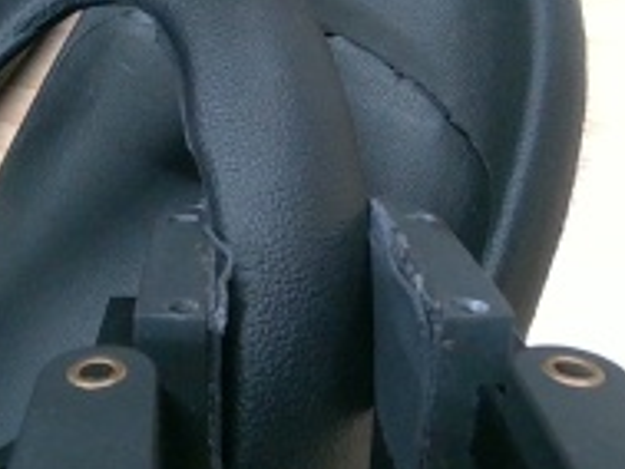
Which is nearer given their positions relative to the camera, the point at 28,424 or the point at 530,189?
the point at 28,424

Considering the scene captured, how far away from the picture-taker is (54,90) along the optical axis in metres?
0.17

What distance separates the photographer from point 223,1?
0.10m

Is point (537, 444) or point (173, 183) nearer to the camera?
point (537, 444)

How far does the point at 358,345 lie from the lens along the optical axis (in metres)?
0.09

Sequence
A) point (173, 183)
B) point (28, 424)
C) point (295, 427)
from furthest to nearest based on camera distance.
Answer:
point (173, 183)
point (295, 427)
point (28, 424)

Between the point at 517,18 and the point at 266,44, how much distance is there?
0.186 feet

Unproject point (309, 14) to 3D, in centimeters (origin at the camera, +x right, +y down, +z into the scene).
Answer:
(-0.1, -3.2, 10.6)

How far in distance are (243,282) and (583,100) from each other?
82mm

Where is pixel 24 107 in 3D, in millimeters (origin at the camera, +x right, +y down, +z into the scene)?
(-77, -34, 184)

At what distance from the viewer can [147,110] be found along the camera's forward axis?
163 millimetres

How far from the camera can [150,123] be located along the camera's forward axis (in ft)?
0.53

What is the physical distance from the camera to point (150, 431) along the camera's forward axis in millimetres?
62

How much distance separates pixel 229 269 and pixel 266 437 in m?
0.02

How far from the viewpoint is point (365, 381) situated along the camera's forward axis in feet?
0.30

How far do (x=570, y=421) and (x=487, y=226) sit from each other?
5.6cm

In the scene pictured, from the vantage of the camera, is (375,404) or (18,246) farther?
(18,246)

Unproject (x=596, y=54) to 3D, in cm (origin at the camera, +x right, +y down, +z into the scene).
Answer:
(5.9, -3.8, 15.7)

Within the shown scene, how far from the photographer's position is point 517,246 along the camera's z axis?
117 mm

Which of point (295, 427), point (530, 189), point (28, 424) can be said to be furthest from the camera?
point (530, 189)

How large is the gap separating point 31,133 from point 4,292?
0.04 m

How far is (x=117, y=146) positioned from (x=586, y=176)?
0.10 m

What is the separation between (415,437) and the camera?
0.08 metres
